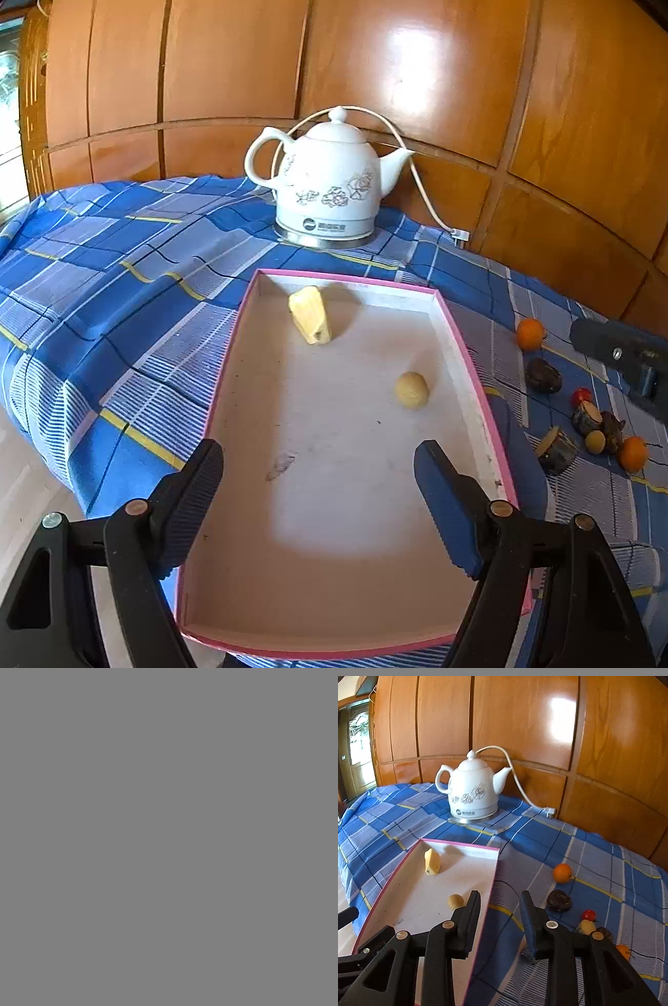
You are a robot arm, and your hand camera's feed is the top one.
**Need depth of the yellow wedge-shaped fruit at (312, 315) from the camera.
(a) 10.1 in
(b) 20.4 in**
(a) 10.1 in

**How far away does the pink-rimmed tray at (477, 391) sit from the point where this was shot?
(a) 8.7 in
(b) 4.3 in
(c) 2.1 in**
(a) 8.7 in

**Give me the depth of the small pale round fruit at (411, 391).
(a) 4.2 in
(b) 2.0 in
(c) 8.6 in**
(c) 8.6 in

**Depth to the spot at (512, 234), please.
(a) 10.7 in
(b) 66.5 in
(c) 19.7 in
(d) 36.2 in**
(c) 19.7 in

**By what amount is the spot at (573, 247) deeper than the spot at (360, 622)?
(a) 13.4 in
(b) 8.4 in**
(a) 13.4 in

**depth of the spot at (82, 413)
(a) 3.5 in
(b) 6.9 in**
(b) 6.9 in

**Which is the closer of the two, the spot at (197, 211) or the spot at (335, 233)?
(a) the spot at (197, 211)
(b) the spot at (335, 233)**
(b) the spot at (335, 233)

